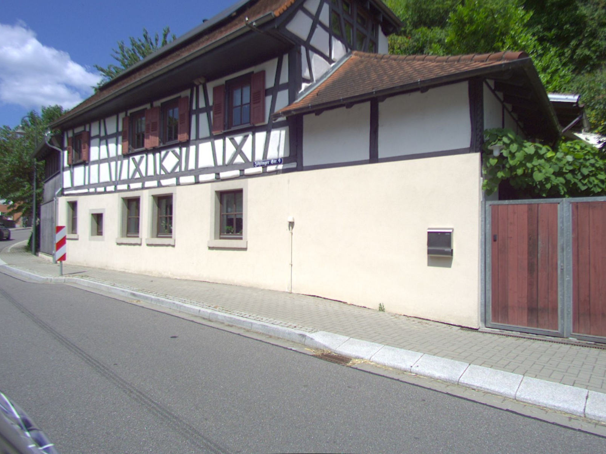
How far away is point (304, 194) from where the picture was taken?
25.2 ft

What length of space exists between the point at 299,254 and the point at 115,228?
733 cm

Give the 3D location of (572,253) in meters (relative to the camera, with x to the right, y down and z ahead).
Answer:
(3.69, 0.35, 5.07)

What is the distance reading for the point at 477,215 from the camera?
18.6ft

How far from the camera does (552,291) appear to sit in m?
5.23

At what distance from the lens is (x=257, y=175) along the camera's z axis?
8780 mm

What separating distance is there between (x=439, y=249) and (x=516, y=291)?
4.03ft

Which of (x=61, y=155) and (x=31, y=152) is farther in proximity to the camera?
(x=31, y=152)

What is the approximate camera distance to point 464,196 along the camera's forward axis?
5788 mm

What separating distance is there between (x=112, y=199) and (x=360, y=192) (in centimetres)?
892

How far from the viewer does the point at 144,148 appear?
11.5 metres

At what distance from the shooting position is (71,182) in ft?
48.5

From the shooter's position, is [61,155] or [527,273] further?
[61,155]

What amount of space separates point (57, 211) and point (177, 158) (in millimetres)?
7675

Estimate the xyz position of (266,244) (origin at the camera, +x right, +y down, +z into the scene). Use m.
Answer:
(-0.80, 0.36, 8.29)

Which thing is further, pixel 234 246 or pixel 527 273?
pixel 234 246

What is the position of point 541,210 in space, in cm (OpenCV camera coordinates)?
(341, -23, 529)

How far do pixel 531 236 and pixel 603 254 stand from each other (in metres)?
0.85

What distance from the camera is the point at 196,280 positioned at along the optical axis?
9667mm

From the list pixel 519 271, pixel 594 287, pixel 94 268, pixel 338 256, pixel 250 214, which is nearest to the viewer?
pixel 594 287

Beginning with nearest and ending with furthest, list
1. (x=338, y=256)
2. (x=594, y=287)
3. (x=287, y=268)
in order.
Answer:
(x=594, y=287) → (x=338, y=256) → (x=287, y=268)

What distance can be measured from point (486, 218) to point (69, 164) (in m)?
15.0

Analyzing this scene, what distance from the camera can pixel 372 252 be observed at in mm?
6700
